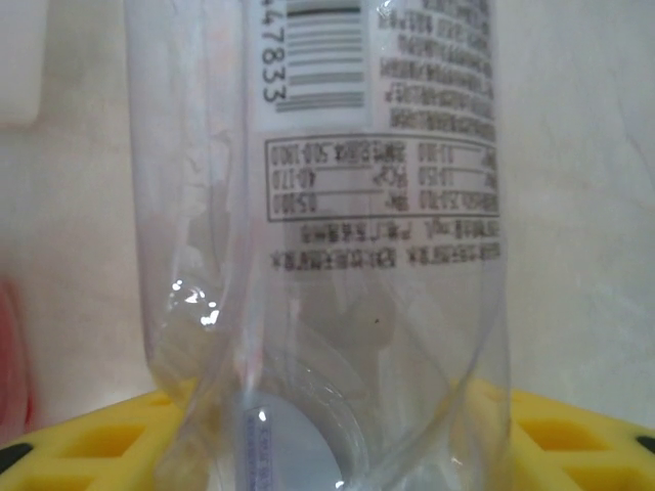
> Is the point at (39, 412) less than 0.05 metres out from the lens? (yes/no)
No
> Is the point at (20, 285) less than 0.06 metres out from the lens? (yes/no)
No
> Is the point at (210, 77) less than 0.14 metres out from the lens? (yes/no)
Yes
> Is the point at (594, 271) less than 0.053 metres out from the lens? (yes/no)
No
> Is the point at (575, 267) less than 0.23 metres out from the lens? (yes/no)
Yes
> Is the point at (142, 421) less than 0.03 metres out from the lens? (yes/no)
No
